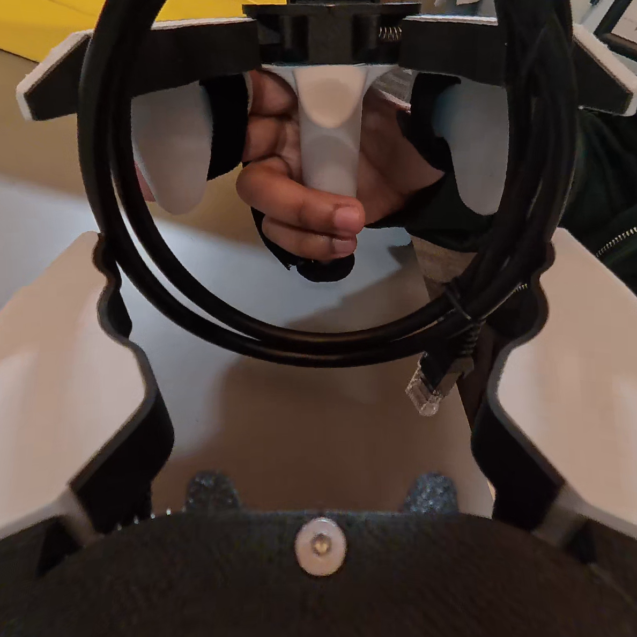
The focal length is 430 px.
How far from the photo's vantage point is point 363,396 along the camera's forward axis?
222 millimetres

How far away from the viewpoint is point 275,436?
0.630 ft

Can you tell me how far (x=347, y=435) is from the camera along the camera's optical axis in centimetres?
20.5

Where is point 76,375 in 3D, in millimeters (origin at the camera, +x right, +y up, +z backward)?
(-43, -9, -80)

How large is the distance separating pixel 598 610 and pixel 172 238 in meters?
0.236

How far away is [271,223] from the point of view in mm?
191

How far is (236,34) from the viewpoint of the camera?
0.124 m

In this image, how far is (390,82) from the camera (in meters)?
0.188

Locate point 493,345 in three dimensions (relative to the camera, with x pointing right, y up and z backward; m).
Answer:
(0.148, -0.019, -0.369)

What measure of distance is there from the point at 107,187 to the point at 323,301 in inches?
6.52

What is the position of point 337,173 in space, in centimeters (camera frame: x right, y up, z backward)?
(0.8, 6.1, -17.4)

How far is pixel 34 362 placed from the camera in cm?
8.2

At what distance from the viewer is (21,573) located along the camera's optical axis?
57 millimetres

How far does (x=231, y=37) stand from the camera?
4.86 inches
